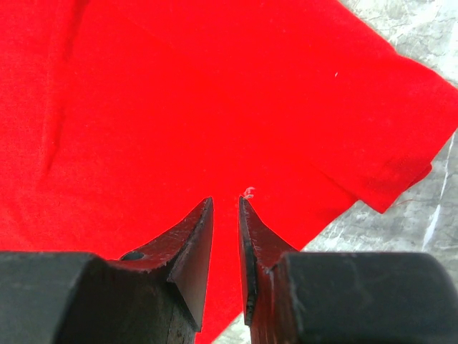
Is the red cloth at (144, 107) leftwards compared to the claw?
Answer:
Yes.
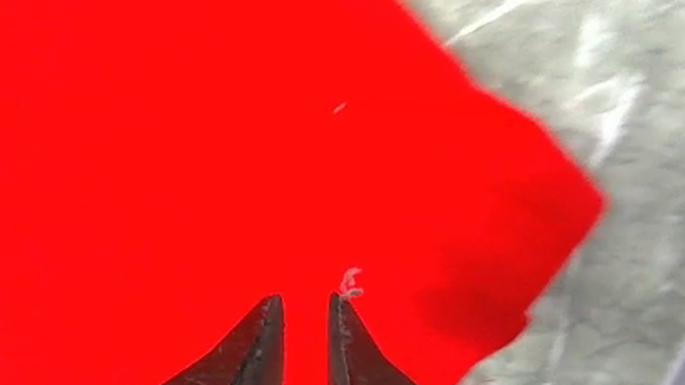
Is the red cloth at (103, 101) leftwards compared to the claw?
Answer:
Yes.
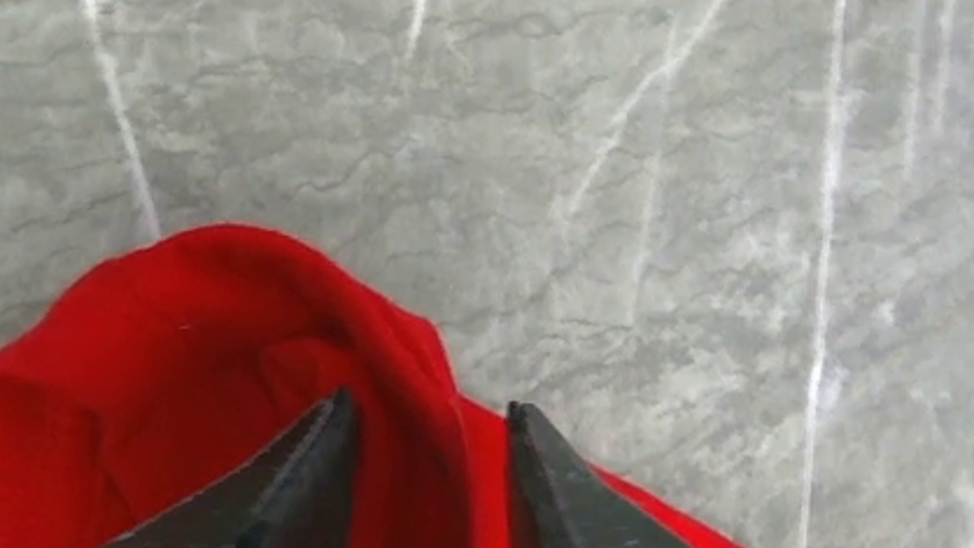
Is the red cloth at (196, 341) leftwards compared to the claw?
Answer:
Yes.
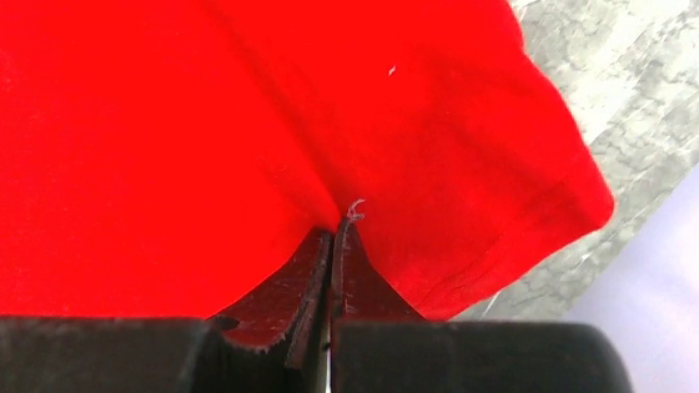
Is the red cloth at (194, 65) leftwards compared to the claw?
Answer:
Yes.
